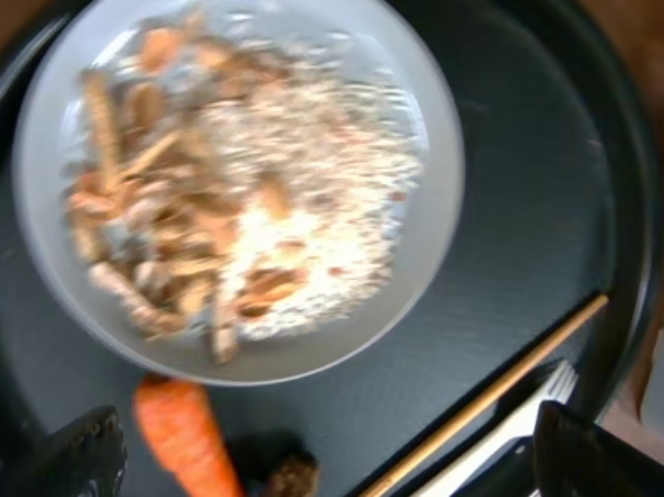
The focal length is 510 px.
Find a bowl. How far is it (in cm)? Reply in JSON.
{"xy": [308, 5], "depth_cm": 20.6}
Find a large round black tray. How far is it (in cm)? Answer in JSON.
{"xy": [558, 235], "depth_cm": 28.1}
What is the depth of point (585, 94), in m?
0.258
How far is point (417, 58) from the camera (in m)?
0.216
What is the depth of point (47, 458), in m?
0.072
